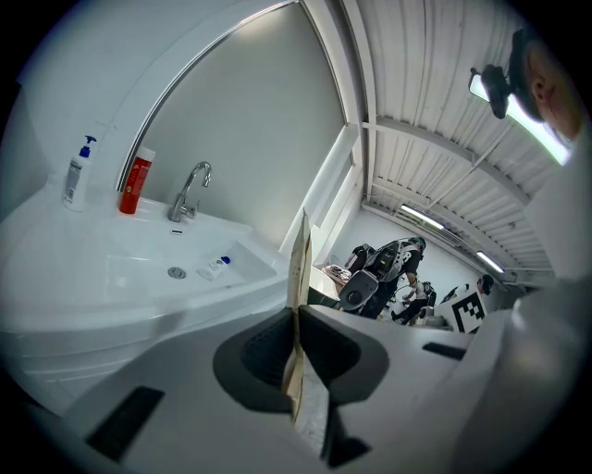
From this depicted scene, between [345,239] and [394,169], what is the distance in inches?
90.08

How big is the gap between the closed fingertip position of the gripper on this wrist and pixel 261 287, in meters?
0.281

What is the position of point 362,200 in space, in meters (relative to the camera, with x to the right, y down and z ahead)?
(2.097, -1.166, 4.075)

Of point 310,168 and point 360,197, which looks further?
point 360,197

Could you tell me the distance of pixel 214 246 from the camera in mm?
616

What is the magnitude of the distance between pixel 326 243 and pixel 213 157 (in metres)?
2.719

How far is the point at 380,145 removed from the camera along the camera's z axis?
1990mm

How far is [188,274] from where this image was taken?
1.457 ft

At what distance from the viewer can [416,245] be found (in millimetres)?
1248

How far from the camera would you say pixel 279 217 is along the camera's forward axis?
1.430 metres

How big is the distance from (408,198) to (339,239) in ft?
6.985

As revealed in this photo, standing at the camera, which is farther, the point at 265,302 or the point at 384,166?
the point at 384,166

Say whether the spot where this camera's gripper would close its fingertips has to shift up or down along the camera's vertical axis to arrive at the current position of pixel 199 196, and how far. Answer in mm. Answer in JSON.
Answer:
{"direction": "up", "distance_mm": 283}

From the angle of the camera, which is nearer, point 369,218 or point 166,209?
point 166,209

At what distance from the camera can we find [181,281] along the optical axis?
0.397m

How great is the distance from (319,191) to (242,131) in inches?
43.83

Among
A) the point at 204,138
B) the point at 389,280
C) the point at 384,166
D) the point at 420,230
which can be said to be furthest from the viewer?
the point at 420,230

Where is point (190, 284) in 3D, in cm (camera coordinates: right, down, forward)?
(-37.3, 16.8, 41.3)

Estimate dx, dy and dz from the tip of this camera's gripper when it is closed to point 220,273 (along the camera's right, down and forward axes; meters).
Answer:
(-0.327, 0.101, 0.435)

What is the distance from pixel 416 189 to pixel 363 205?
1.707 m

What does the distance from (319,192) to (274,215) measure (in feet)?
2.157

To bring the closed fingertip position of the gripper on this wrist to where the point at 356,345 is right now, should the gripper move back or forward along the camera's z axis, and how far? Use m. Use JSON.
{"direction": "back", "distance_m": 0.056}

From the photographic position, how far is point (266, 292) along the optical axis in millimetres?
404

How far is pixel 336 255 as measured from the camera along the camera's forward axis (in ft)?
13.249

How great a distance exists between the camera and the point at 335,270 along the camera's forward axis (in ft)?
7.731

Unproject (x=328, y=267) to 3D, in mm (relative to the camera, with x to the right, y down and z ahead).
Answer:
(598, 532, 2433)

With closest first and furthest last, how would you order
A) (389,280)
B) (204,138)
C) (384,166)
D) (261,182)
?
1. (204,138)
2. (261,182)
3. (389,280)
4. (384,166)
